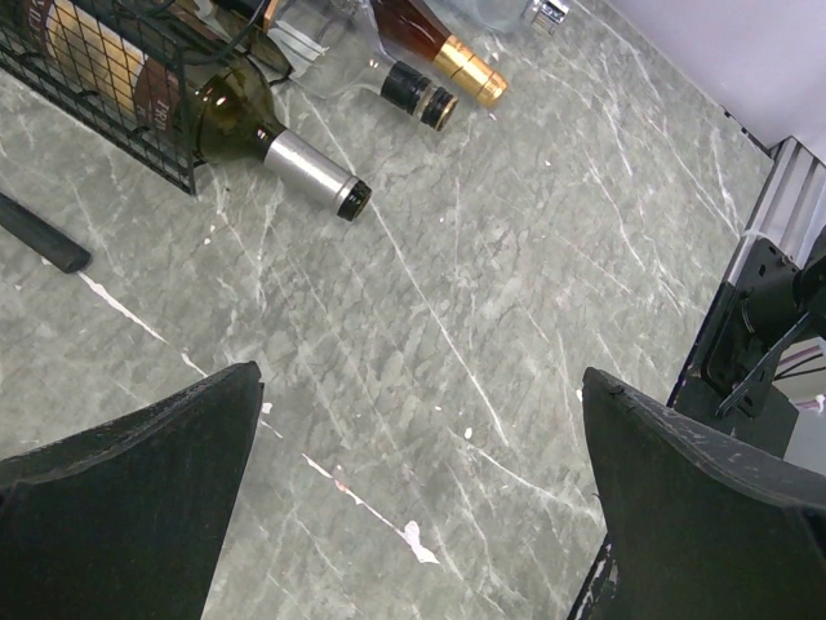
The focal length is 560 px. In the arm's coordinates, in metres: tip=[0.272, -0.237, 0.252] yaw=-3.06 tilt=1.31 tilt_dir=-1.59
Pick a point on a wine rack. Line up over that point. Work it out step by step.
Wine rack: at (92, 87)
Going straight down, the gripper lands at: (301, 477)
Offset right in the picture ≈ -0.161 m
Offset up in the picture ≈ 0.219 m
Picture right, in the arm's axes = (cos(yaw), sin(yaw)) = (cos(-3.06), sin(-3.06)) = (-0.997, -0.082)
Picture up, in the arm's axes = (-sin(yaw), cos(yaw)) = (0.082, -0.997)
Move = offset right × picture right + offset up × picture up = -0.161 × (-0.997, -0.082) + 0.219 × (0.082, -0.997) = (0.178, -0.205) m
New position = tip + move = (0.272, -0.237) + (0.178, -0.205) = (0.450, -0.442) m
Length of the move = √(0.178² + (-0.205)²) = 0.271 m
Lined up to begin with (within 0.02 m)? 0.271 ≥ 0.02, so no
